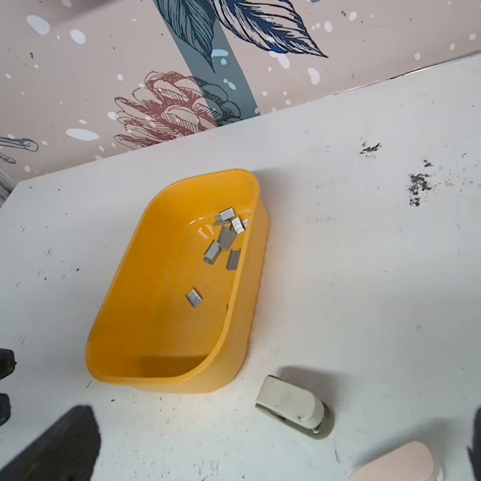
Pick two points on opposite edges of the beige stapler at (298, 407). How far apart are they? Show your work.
True size ~ 6.0 cm
Edge pixels: (259, 390), (325, 419)
Size in the image = sqrt((325 - 259)**2 + (419 - 390)**2) = 72 px
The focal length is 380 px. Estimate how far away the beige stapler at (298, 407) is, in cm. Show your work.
Depth = focal length * true size / size in the image = 380 * 6.0 / 72 = 31.7 cm
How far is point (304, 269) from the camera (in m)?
0.426
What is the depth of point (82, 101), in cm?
70.8
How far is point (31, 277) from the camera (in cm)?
60.2
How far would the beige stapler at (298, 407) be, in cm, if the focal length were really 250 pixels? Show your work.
Depth = focal length * true size / size in the image = 250 * 6.0 / 72 = 20.8 cm
